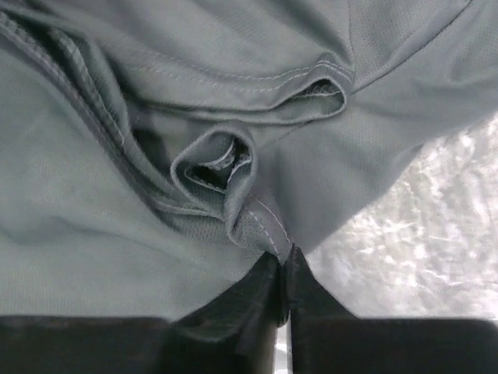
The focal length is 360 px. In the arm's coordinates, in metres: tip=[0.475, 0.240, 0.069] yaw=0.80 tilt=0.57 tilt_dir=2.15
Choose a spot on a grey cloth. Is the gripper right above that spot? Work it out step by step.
Grey cloth: at (188, 133)
Going straight down, the gripper lands at: (276, 217)
Error right in the image ≈ -0.042 m
Error up in the image ≈ 0.044 m
Image right, in the arm's axes = (cos(yaw), sin(yaw)) = (cos(0.80), sin(0.80)) = (0.697, 0.717)
Image up, in the arm's axes = (-sin(yaw), cos(yaw)) = (-0.717, 0.697)
Move = error right × image right + error up × image up = -0.042 × (0.697, 0.717) + 0.044 × (-0.717, 0.697) = (-0.061, 0.001) m
Target = tip + move = (0.475, 0.240) + (-0.061, 0.001) = (0.414, 0.241) m
Distance to move = √((-0.061)² + 0.001²) = 0.061 m
Lined up (within 0.02 m)? 0.061 ≥ 0.02, so no
